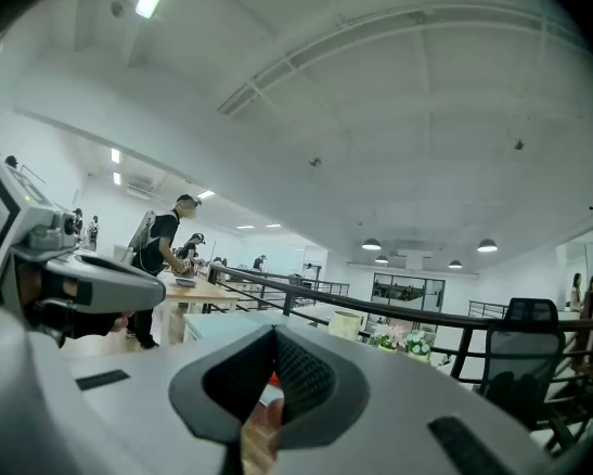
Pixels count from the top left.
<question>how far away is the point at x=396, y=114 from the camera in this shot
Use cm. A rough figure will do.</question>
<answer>around 198 cm</answer>
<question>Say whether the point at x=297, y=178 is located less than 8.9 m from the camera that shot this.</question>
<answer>yes</answer>
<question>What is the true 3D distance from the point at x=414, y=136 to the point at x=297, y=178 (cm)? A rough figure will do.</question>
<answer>around 241 cm</answer>
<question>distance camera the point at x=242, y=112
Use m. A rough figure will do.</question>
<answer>around 2.31 m</answer>
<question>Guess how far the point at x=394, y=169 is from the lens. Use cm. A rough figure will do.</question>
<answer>around 304 cm</answer>
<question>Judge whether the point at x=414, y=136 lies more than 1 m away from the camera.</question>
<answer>yes</answer>
